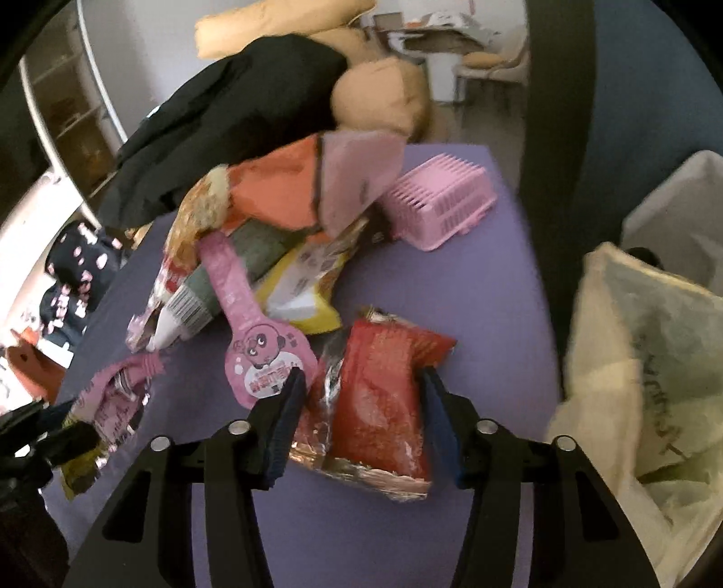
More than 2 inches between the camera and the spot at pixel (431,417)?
Yes

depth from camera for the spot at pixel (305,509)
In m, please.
About 0.106 metres

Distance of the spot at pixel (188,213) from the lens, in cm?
About 14.2 centimetres

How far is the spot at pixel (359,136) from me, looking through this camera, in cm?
About 14.2 centimetres

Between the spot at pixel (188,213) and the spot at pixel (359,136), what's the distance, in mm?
About 114 millimetres

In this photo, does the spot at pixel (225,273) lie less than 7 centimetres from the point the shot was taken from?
No

